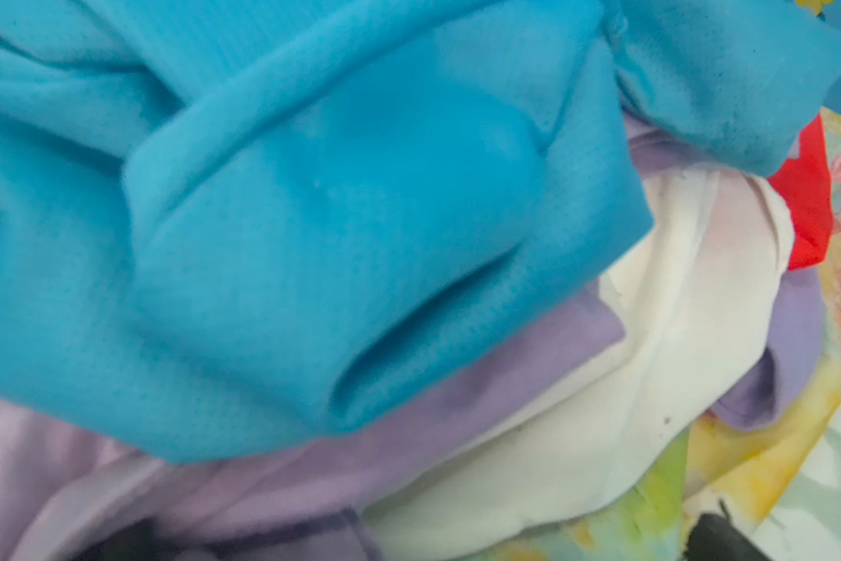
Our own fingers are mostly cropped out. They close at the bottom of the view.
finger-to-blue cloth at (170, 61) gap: 8.1 cm.
